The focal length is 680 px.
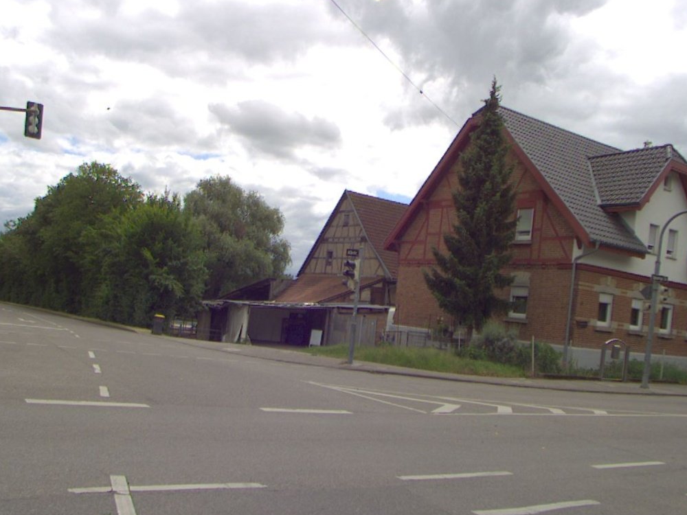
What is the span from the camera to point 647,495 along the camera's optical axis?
23.4ft

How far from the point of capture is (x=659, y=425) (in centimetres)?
1326

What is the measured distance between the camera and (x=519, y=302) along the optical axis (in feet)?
92.7

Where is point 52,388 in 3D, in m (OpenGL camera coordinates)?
(-4.05, -1.75, -9.05)

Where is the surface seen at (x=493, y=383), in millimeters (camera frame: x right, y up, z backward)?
(4223, -3456, -19432)

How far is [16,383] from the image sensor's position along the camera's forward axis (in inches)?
359

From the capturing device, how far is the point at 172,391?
10.5 meters

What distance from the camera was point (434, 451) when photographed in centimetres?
797

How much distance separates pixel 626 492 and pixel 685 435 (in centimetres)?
614

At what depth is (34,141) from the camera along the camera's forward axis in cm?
1924

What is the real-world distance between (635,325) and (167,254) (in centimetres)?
2353

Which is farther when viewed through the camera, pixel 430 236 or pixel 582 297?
pixel 430 236

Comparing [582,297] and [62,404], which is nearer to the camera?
[62,404]

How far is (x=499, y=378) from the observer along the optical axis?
68.5 ft

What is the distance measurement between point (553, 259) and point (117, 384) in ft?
65.8

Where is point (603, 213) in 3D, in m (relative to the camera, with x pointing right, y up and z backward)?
(10.12, 1.63, -27.69)

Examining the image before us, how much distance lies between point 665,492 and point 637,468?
1.17 metres

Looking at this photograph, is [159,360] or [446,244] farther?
[446,244]

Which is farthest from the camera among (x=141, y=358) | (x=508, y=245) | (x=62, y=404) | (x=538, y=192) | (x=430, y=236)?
(x=430, y=236)

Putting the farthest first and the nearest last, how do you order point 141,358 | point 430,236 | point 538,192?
point 430,236 → point 538,192 → point 141,358

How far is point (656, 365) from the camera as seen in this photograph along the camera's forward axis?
26.8 metres

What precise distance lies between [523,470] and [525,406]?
6793 mm

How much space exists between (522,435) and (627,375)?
1534 centimetres
